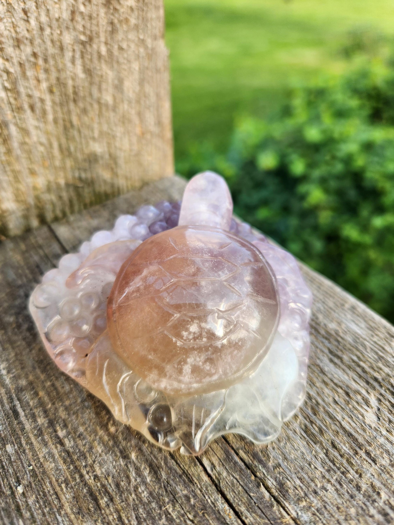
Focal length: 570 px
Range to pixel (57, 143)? ~20.8cm.
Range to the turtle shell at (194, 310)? ~15.3cm.
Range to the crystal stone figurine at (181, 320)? ~15.2cm.
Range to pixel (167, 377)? ~15.1cm.
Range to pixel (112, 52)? ~20.3cm.
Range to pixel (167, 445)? ~15.5cm.
